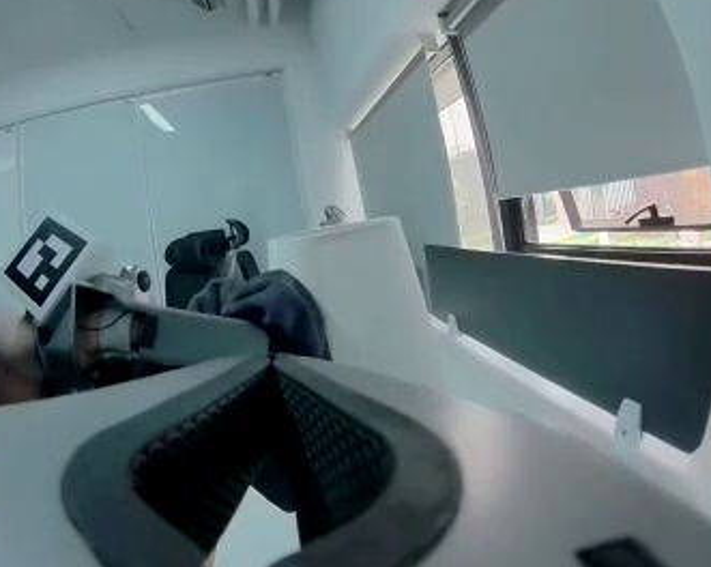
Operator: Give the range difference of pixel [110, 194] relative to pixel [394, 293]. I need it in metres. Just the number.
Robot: 1.69
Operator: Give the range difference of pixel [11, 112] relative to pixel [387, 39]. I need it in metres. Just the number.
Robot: 0.48
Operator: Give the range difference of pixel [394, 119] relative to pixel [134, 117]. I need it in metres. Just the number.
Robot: -0.40
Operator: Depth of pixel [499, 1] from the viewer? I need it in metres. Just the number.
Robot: 0.67
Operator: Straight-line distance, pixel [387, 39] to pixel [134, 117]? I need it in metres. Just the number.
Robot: 2.02
